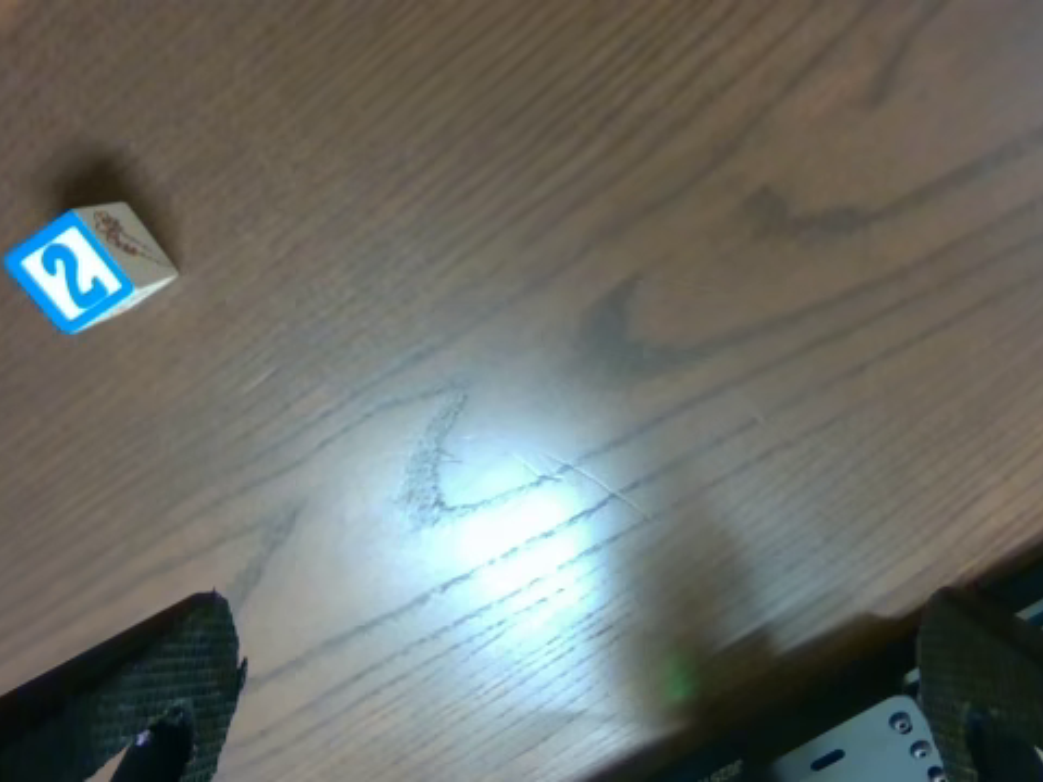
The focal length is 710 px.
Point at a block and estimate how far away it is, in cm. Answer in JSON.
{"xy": [92, 263], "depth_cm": 21.7}
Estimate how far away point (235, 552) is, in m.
0.287
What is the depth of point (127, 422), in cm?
26.6
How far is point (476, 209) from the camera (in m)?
0.247
